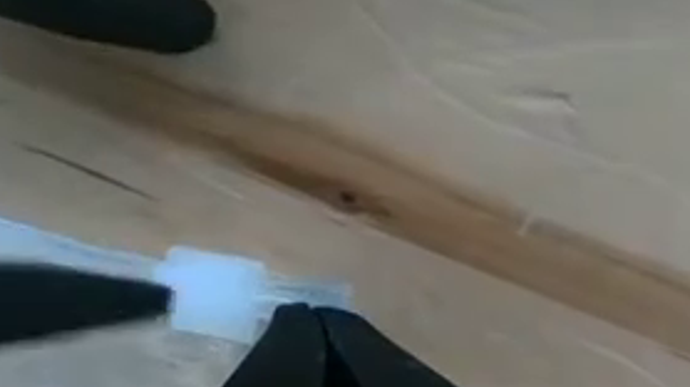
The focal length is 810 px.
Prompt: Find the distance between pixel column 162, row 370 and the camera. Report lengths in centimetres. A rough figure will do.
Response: About 11 centimetres

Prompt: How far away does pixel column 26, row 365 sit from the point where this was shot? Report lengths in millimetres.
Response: About 122 millimetres

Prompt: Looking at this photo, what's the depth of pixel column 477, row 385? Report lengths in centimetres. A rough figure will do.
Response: About 9 centimetres

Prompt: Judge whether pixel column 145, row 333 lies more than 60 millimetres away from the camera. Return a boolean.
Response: True

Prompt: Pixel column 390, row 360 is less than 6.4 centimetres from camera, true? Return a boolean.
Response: False

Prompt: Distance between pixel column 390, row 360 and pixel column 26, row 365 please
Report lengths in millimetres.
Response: About 65 millimetres

